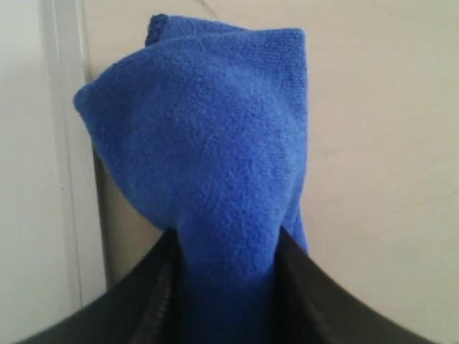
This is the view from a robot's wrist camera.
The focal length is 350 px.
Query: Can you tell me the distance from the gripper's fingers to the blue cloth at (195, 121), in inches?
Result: Distance from the claw tips to the blue cloth at (195, 121) is estimated at 2.0 in.
